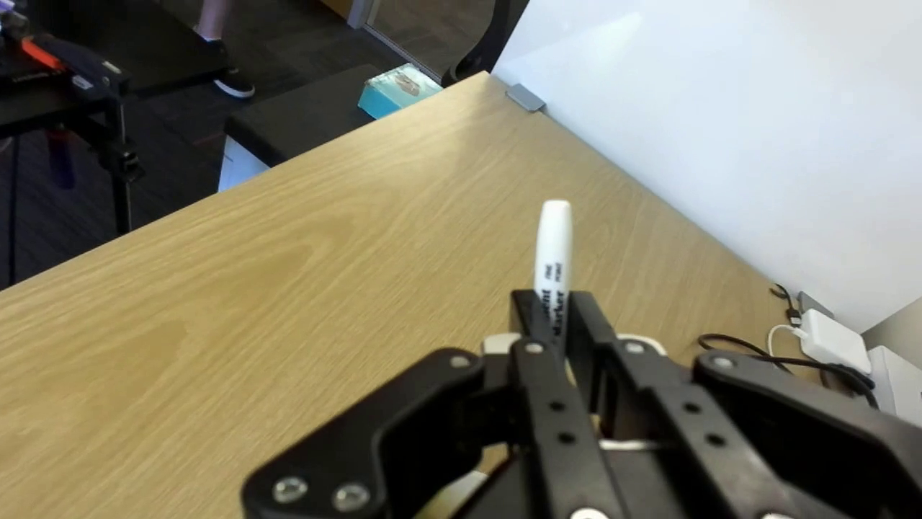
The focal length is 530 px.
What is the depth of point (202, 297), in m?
0.383
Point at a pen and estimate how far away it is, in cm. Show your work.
Location: (553, 249)
Endpoints: (534, 265), (570, 267)
Apparent span = sqrt((570 - 534)^2 + (267 - 265)^2) = 36 px
True span ≈ 1.1 cm
Distance from the camera = focal length * true span / apparent span = 530 * 1.1 / 36 = 16.2 cm
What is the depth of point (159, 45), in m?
0.591
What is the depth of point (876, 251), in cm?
75.9
